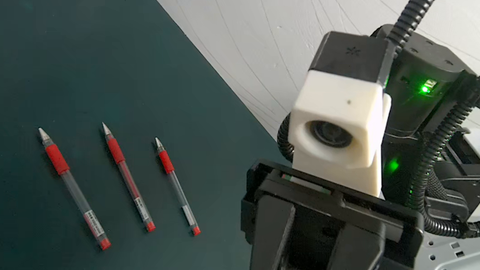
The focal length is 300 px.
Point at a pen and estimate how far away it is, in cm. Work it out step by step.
Position in the image: (51, 148)
Endpoints: (39, 128), (106, 248)
Size in pixels = √((106 − 39)² + (248 − 128)²) = 137 px
Real size ≈ 13.6 cm
Depth = focal length × real size / size in pixels = 300 × 13.6 / 137 = 29.8 cm
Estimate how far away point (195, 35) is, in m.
0.738
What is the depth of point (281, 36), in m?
0.673
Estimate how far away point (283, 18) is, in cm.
66.1
